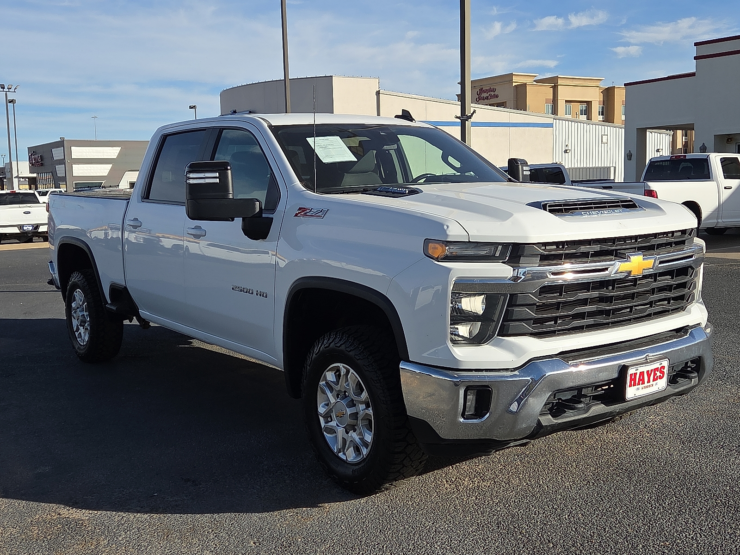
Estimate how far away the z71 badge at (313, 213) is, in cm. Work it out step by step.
Edge pixels: (296, 211), (325, 213)
True size ≈ 14.6 cm
Size in the image = √((325 - 296)² + (213 - 211)²) = 29 px
Focal length ≈ 830 px
Depth = focal length · true size / size in the image = 830 · 14.6 / 29 = 417.9 cm
